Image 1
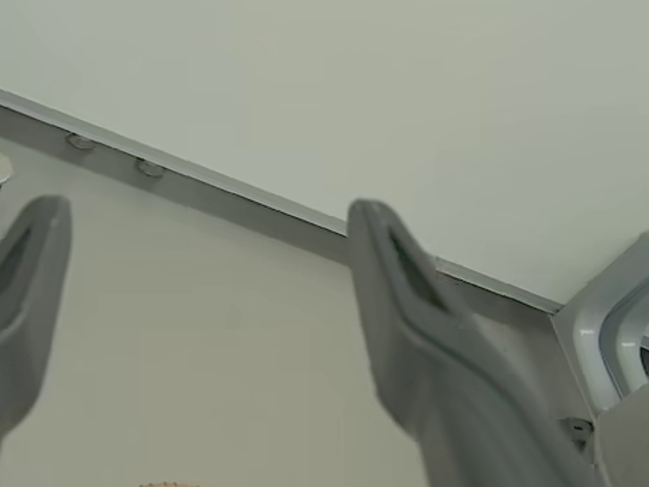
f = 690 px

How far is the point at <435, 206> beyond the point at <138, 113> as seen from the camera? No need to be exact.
0.12 metres

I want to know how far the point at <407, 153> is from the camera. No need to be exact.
0.78 metres

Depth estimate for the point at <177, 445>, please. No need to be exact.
0.62 metres

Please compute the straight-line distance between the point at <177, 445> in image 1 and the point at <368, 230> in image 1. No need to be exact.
0.57 metres

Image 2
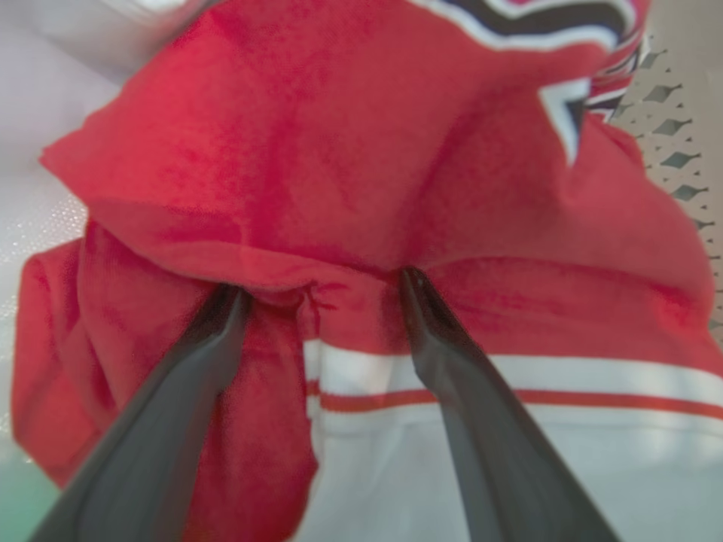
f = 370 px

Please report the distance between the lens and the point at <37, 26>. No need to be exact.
0.07 metres

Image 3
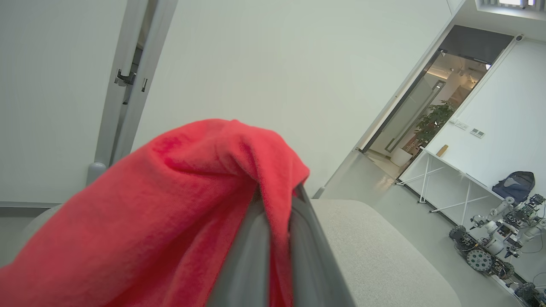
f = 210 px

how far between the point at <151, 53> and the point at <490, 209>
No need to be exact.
3.83 metres

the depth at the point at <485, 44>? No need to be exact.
2.97 metres

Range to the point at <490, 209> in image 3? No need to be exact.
2.56 metres

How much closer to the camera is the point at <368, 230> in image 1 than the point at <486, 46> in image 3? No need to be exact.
2.85 metres

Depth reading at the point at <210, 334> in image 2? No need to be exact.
0.08 metres

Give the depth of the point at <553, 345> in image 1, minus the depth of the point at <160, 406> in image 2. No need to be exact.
0.96 metres

